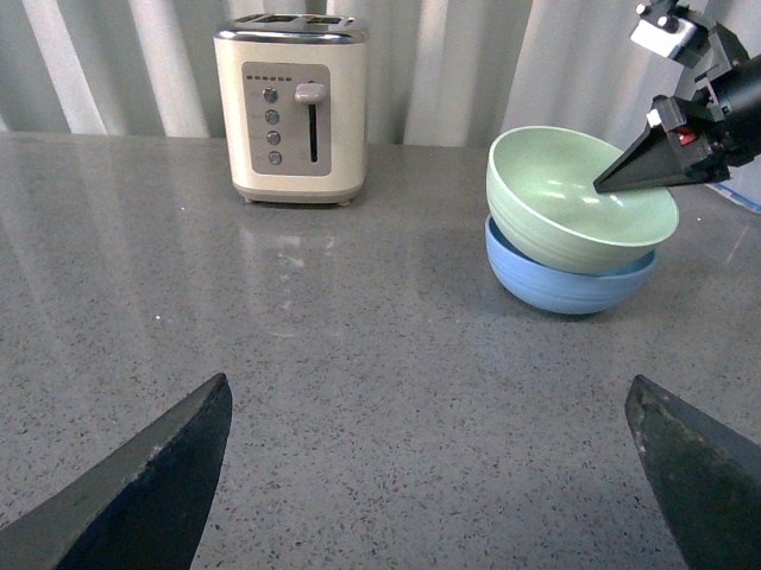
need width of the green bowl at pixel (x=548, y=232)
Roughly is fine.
about 136 millimetres
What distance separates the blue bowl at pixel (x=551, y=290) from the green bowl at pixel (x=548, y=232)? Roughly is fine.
about 54 millimetres
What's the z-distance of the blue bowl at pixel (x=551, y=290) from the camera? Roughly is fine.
about 345 millimetres
